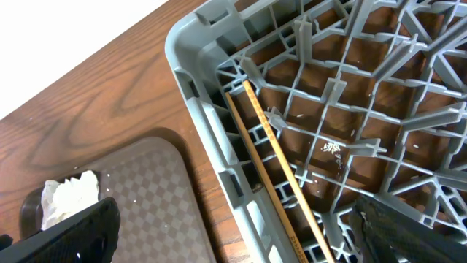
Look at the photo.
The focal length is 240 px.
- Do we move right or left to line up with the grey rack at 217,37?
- Left.
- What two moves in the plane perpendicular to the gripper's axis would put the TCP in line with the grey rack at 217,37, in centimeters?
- You'd move 1.5 centimeters left and 5.7 centimeters up.
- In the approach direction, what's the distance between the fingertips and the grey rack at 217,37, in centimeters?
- Around 18.4 centimeters forward.
